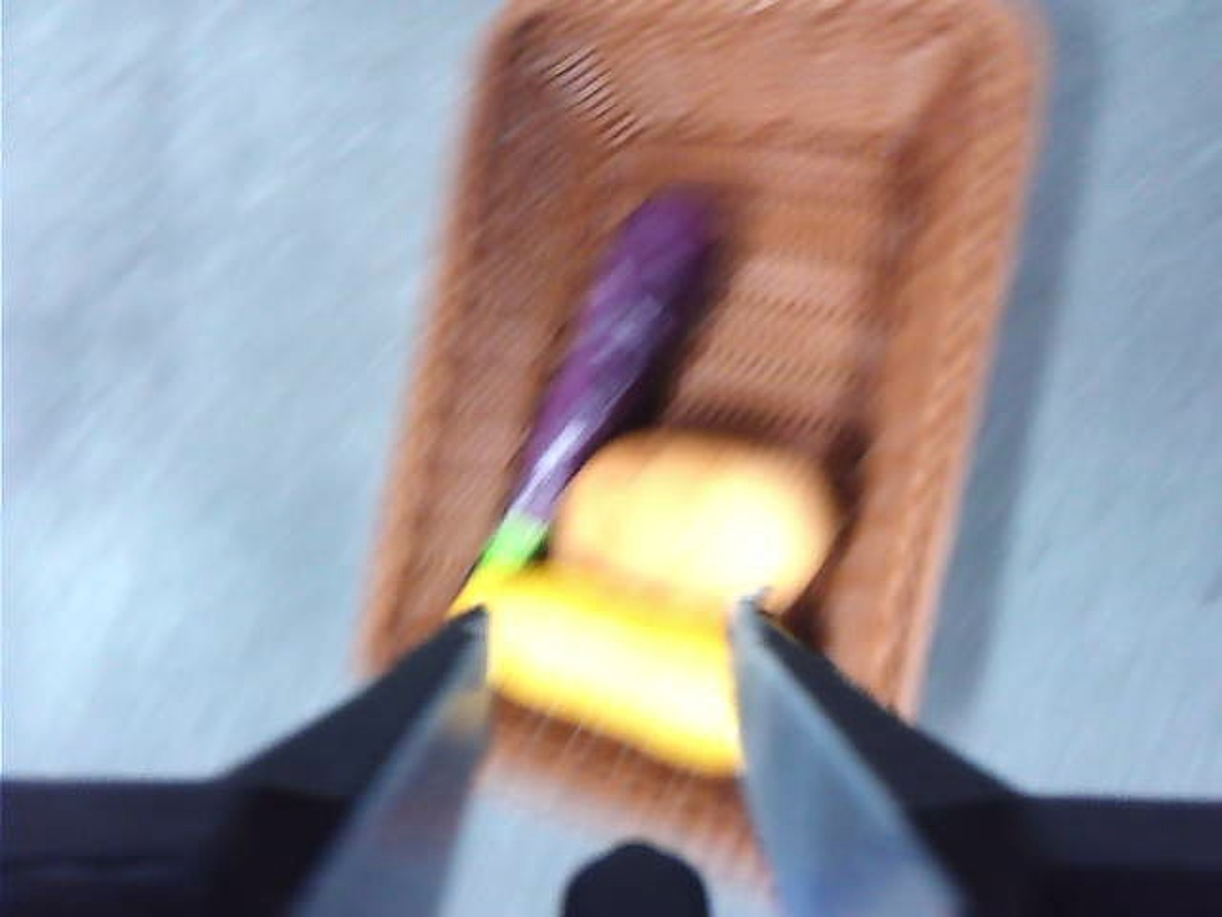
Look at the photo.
**Question:** If the eggplant were picked up and set down at the reddish-brown woven wicker basket at column 854, row 132, which way would it have moved across the image: left or right? Return JSON.
**Answer:** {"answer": "right"}

**Question:** Which way, up or down in the image, would the eggplant have to slide to end up at the reddish-brown woven wicker basket at column 854, row 132? Return JSON.
**Answer:** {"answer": "up"}

**Question:** Does the eggplant measure less than 0.076 m in width? Return JSON.
**Answer:** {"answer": true}

